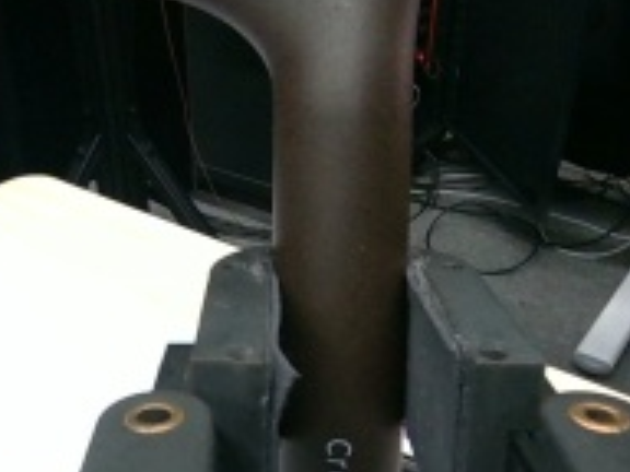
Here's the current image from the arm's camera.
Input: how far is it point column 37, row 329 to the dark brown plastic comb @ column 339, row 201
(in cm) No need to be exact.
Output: 31
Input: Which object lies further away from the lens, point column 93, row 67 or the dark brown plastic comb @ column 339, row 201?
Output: point column 93, row 67
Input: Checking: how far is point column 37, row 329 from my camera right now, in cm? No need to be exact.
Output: 35
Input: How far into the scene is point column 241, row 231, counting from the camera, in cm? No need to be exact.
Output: 173
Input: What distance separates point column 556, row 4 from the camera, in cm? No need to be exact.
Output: 145
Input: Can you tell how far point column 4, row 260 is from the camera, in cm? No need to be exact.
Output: 41
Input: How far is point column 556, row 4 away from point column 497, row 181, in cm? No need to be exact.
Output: 45
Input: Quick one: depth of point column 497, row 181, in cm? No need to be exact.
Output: 176
